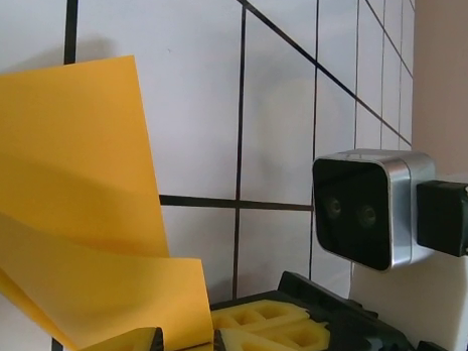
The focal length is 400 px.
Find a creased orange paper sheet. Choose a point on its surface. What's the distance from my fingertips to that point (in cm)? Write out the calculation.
Where the fingertips would meet: pixel (189, 346), depth ≈ 9.4 cm
Creased orange paper sheet: pixel (25, 167), depth ≈ 10.7 cm
Forward = object depth − fingertip depth = 10.7 − 9.4 = 1.3 cm
Right of the fingertips ≈ -4.4 cm
Down from the fingertips ≈ -4.3 cm
Distance = √(forward² + right² + down²) = √(1.3² + (-4.4)² + (-4.3)²) = 6.3 cm
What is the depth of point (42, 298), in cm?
10.9
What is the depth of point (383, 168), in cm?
13.7
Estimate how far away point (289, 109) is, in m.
0.240
